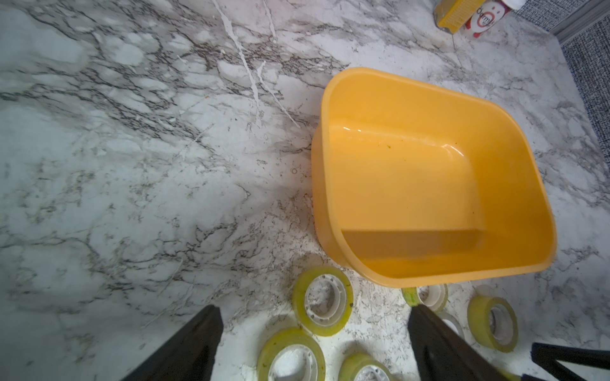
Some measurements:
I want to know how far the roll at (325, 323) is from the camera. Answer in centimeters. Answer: 16.0 cm, roughly.
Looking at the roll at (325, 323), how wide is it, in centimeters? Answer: The roll at (325, 323): about 4.8 cm.
